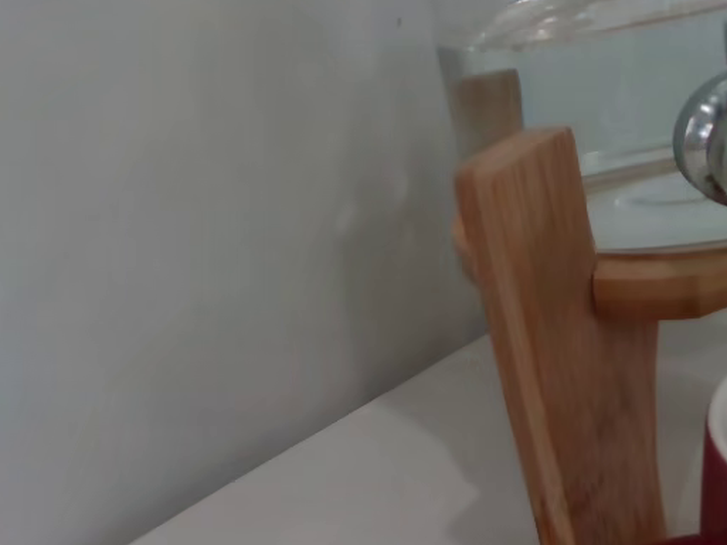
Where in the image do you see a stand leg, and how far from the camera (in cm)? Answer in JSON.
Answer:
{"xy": [563, 380], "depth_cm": 22.8}

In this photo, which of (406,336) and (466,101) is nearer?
(466,101)

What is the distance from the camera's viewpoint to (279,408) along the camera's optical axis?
1.310 feet

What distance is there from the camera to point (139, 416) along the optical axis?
360 millimetres

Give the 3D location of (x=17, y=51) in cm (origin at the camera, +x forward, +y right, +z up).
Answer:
(30.4, -12.0, 7.7)

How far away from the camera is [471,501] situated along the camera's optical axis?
0.318 m

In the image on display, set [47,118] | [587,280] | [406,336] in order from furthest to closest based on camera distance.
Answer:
[406,336] → [47,118] → [587,280]

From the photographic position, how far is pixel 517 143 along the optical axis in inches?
8.43

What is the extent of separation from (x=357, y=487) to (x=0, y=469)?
138 mm

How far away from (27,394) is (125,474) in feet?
0.186

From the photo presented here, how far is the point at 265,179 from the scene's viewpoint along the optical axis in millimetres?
373

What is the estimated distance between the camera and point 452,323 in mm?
450

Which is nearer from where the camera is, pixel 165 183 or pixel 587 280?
pixel 587 280

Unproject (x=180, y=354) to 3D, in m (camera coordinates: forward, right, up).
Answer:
(0.366, -0.078, -0.035)

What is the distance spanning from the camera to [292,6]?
1.192 feet

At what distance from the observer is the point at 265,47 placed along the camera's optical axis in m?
0.360

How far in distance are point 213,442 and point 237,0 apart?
7.41 inches

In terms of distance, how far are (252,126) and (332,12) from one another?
0.062 m
